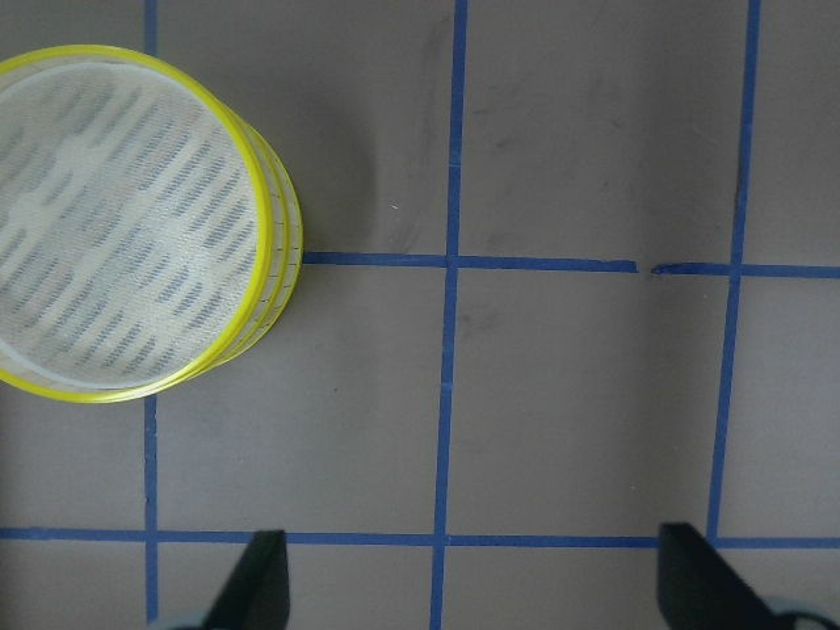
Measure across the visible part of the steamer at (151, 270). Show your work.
Physical span ≈ 20.1 cm
Edge pixels: (151, 57), (151, 394)
Apparent span = 394 − 57 = 337 px
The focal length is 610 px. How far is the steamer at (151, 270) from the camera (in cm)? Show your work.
Depth = focal length × physical span ÷ apparent span = 610 × 20.1 ÷ 337 = 36.4 cm
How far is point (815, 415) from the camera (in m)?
0.518
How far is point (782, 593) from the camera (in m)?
0.535
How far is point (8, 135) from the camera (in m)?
0.383
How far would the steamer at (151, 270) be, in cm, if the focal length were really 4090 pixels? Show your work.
Depth = focal length × physical span ÷ apparent span = 4090 × 20.1 ÷ 337 = 243.9 cm
